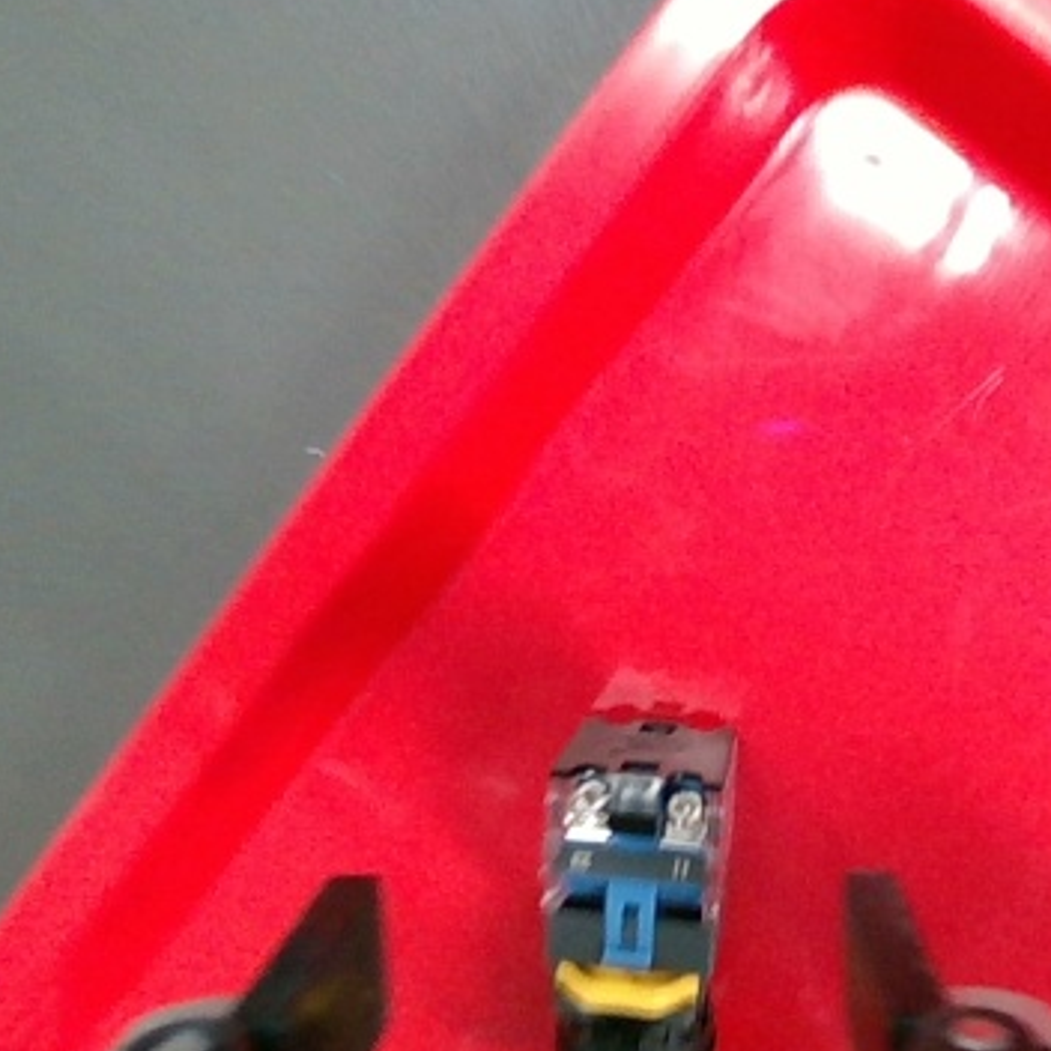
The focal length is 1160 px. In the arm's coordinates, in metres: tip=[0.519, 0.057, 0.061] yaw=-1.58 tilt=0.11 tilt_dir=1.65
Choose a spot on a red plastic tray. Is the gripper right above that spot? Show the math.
Red plastic tray: pixel (933, 398)
Going straight down, the gripper lands at: (640, 901)
Offset right in the image ≈ 0.050 m
Offset up in the image ≈ 0.081 m
Image right, in the arm's axes = (cos(yaw), sin(yaw)) = (cos(-1.58), sin(-1.58)) = (-0.009, -1.000)
Image up, in the arm's axes = (-sin(yaw), cos(yaw)) = (1.000, -0.009)
Move = offset right × image right + offset up × image up = 0.050 × (-0.009, -1.000) + 0.081 × (1.000, -0.009) = (0.081, -0.051) m
Target = tip + move = (0.519, 0.057) + (0.081, -0.051) = (0.600, 0.006) m
Length of the move = √(0.081² + (-0.051)²) = 0.096 m
Lined up (within 0.02 m)? 0.096 ≥ 0.02, so no
